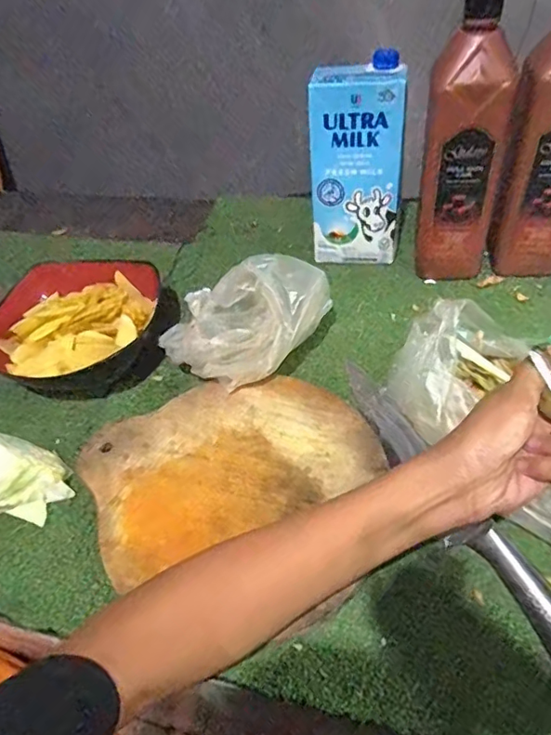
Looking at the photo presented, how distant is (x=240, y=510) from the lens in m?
0.417

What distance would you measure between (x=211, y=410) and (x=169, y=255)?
11.96 inches

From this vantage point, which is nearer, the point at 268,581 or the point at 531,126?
the point at 268,581

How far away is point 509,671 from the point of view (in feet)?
1.105

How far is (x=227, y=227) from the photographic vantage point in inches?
27.38

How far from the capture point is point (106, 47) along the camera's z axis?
1158mm

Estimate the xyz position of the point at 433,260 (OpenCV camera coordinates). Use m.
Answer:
(0.173, -0.116, 0.575)

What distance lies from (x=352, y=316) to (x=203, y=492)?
0.850 ft

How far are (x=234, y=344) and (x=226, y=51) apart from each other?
0.967 metres

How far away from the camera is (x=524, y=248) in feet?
1.833

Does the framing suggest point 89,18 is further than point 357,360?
Yes

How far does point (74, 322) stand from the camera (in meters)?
0.554

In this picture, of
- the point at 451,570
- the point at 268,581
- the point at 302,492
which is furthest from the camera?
the point at 302,492

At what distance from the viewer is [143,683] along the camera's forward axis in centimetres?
29.7

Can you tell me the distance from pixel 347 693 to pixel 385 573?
8.6 cm

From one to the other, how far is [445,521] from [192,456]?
219 mm

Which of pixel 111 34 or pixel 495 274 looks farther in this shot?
pixel 111 34

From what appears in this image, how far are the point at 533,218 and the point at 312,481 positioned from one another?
13.94 inches

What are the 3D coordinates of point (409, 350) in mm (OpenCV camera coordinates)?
(113, -13, 440)

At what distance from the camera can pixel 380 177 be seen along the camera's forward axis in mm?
559

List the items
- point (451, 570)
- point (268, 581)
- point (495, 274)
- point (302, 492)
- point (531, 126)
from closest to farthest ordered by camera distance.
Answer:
point (268, 581) < point (451, 570) < point (302, 492) < point (531, 126) < point (495, 274)

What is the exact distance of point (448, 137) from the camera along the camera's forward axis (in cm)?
48.2

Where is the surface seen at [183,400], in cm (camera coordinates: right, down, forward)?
(-8.6, 3.1, 49.2)
